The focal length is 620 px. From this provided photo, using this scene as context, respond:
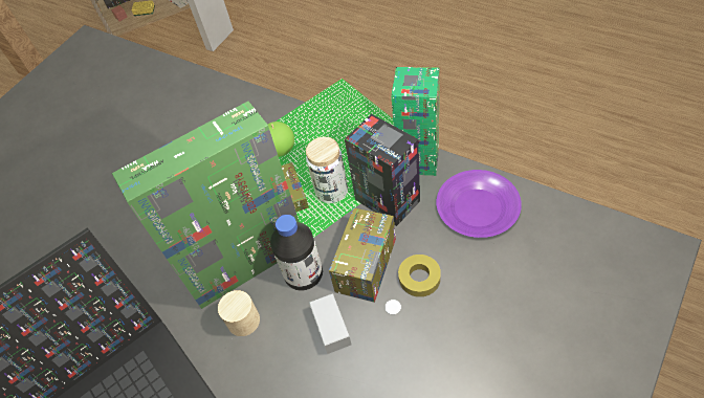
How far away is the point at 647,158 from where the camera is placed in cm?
202.1

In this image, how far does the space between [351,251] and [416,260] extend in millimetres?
113

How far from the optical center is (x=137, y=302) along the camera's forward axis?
94.0 centimetres

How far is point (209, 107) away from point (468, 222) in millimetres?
595

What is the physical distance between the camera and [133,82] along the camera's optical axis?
1.352 m

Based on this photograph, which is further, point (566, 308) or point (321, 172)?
point (321, 172)

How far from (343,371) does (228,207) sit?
11.65 inches

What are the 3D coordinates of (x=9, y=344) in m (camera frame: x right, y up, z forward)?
(-0.472, -0.200, 0.841)

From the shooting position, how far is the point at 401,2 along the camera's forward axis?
2.631 m

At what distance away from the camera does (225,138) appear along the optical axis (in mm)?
803

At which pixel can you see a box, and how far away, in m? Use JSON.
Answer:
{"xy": [212, 201], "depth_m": 0.846}

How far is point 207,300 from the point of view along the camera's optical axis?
996mm

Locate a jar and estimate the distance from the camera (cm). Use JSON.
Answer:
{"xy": [327, 170], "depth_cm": 101.8}

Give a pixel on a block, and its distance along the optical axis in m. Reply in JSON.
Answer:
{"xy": [330, 324], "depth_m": 0.927}

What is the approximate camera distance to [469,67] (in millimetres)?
2357

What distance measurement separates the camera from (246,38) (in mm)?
2608

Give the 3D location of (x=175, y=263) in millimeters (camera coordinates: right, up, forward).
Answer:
(-256, -93, 889)

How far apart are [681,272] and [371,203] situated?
49.4 centimetres

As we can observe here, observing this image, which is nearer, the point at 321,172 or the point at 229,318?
the point at 229,318
